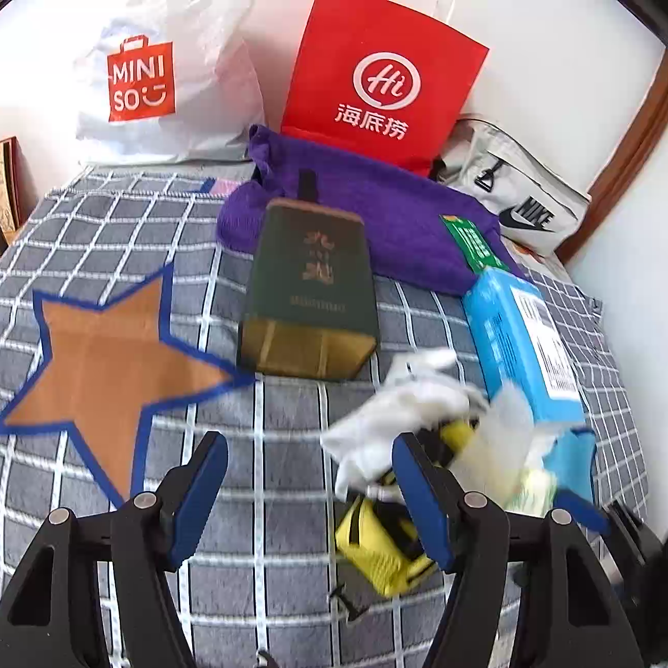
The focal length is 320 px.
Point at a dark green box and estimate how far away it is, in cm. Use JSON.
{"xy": [313, 288], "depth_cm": 17.6}
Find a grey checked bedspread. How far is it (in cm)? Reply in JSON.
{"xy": [120, 242], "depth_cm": 23.5}
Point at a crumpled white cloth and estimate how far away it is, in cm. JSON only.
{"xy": [403, 406], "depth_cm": 16.3}
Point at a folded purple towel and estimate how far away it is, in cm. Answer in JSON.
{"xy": [397, 206], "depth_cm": 36.9}
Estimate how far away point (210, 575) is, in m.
0.14
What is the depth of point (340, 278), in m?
0.18
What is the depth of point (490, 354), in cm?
25.2
